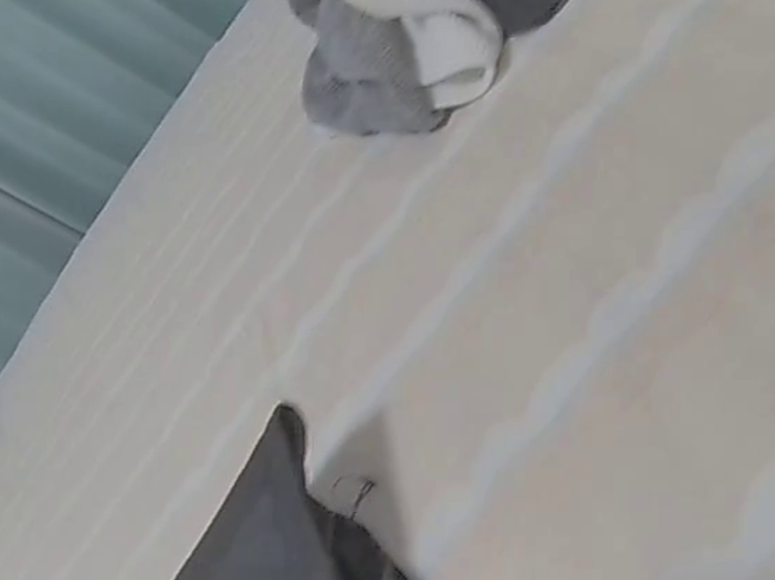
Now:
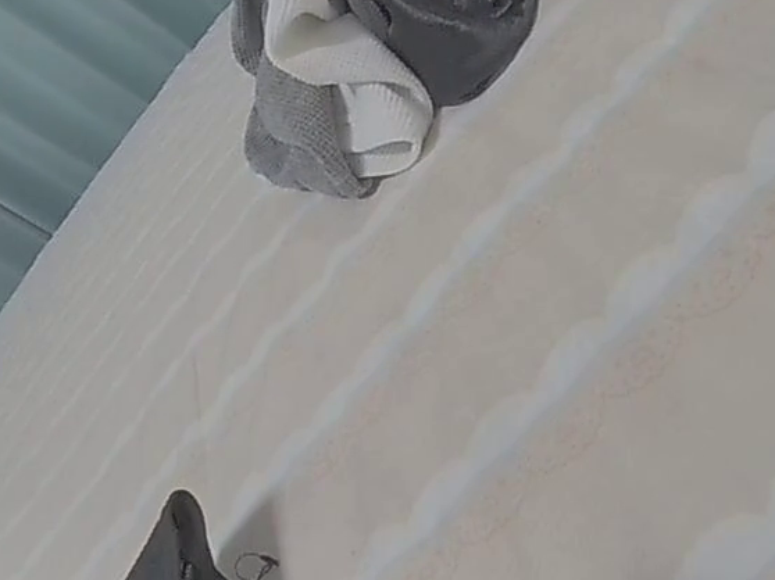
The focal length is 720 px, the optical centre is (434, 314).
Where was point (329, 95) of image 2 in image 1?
[396, 29]
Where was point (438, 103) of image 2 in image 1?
[507, 31]
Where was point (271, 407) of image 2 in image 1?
[355, 335]
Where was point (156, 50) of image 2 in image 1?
[181, 44]
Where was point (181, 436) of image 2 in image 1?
[256, 380]
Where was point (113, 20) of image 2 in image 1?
[136, 16]
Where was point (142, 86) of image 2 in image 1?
[169, 76]
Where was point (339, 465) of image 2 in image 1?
[439, 375]
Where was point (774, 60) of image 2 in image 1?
out of view
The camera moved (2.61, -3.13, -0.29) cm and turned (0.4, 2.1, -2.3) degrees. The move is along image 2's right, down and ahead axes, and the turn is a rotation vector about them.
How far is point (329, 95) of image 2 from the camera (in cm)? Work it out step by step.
Match in image 1: (396, 29)
Lens distortion: too large to triangulate
Depth by eye ≈ 34.7 cm
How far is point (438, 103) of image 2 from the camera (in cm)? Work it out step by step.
Match in image 1: (507, 31)
Lens distortion: too large to triangulate
Depth by eye ≈ 33.4 cm
